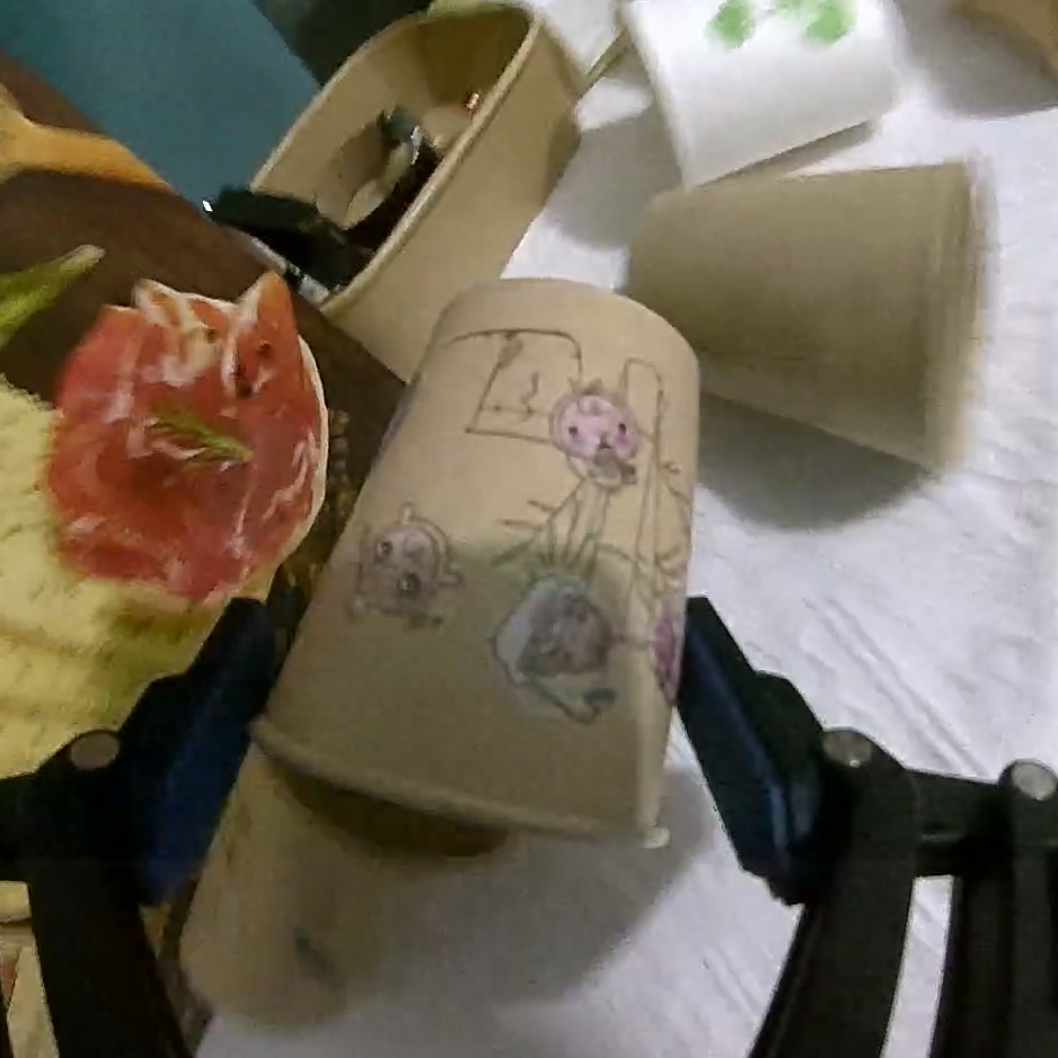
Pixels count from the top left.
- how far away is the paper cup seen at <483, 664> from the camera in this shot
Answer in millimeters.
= 89
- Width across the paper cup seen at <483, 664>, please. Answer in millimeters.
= 55
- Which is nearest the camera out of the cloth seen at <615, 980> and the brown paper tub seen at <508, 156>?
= cloth
